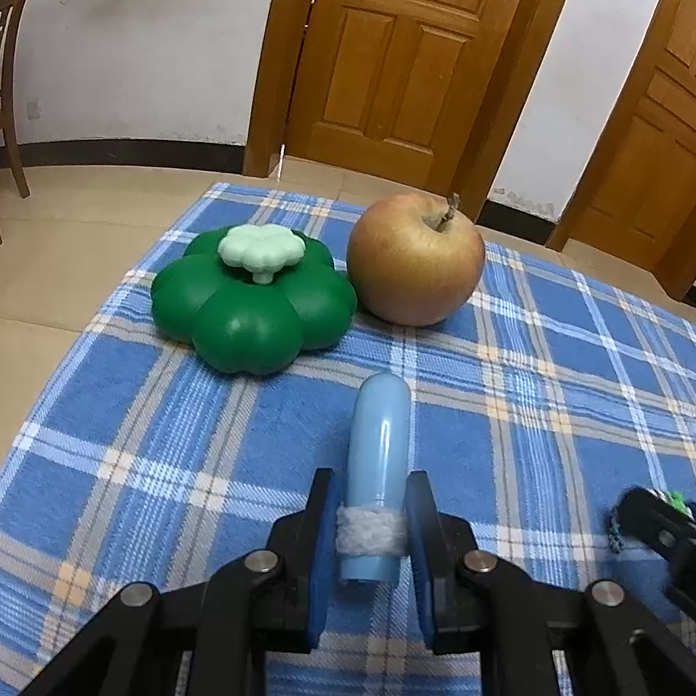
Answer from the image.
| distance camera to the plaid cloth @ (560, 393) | 21.4 centimetres |
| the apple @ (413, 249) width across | 6.6 centimetres |
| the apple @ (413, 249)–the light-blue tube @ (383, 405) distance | 9.0 centimetres |
